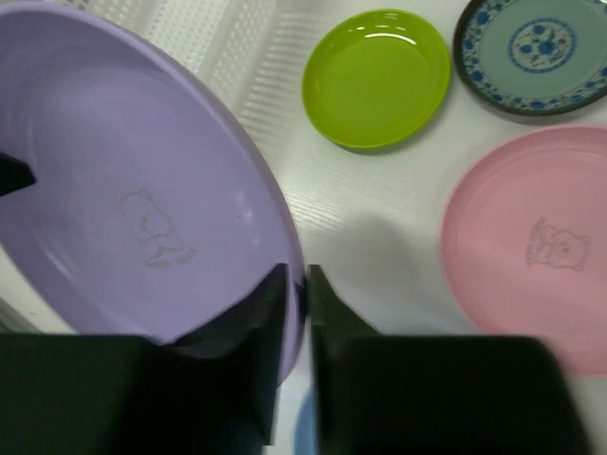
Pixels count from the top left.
A hand reaching in from which edge of the photo is less likely to knock the pink plate at [524, 234], right or left?
1: left 2: right
-> 1
Turning the camera which way, right or left, would succeed in moving the pink plate at [524, 234] toward the centre of the frame?
1: left 2: right
-> 2
